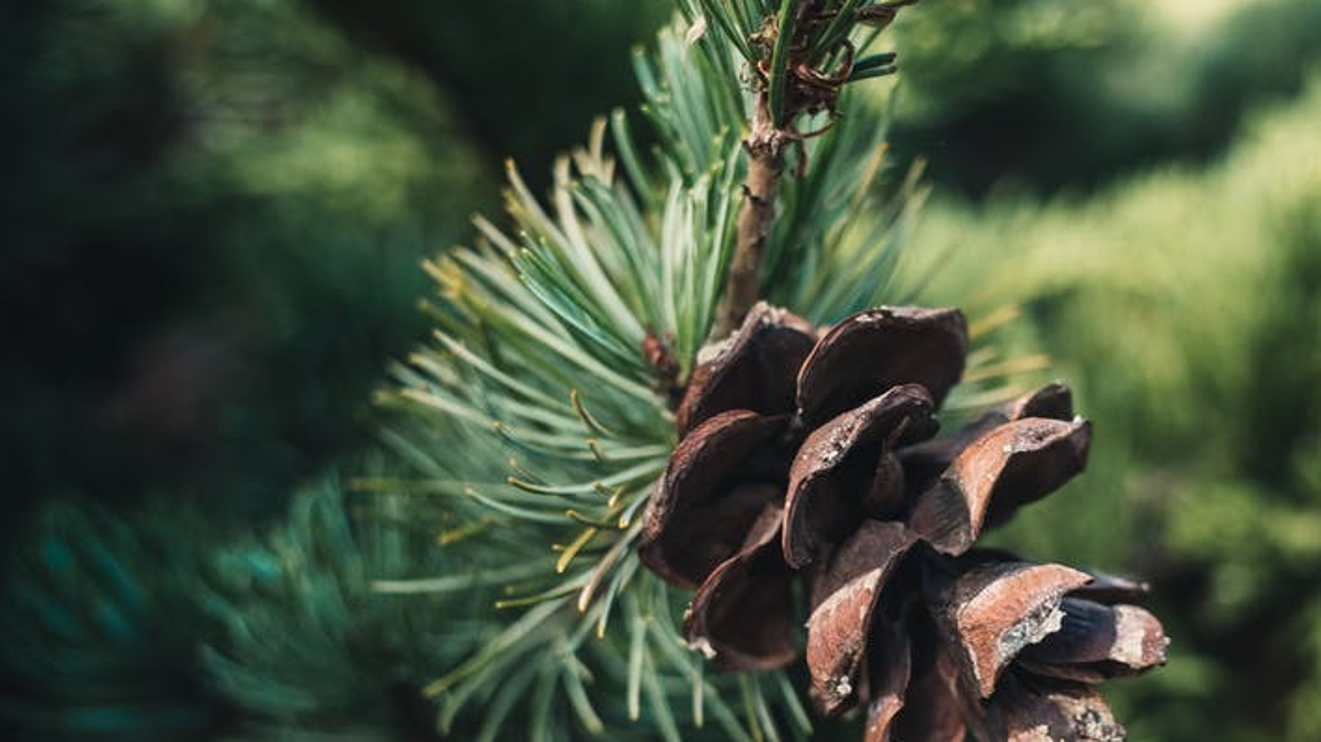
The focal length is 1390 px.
<question>What depth does the camera see the pine cone located at 891,545 at? I need it in m. Leave out the unit.</question>
<answer>0.135</answer>
